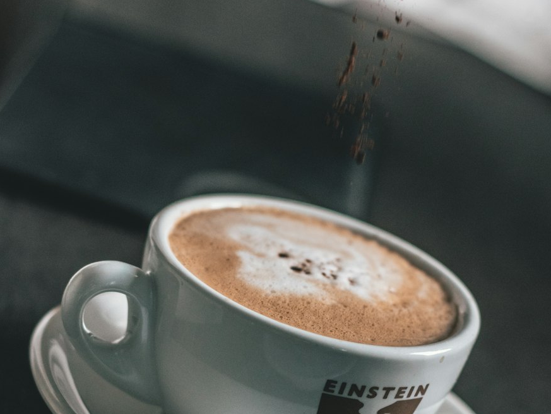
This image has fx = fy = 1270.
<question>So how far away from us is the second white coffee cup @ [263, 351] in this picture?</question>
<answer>Its depth is about 38.5cm.</answer>
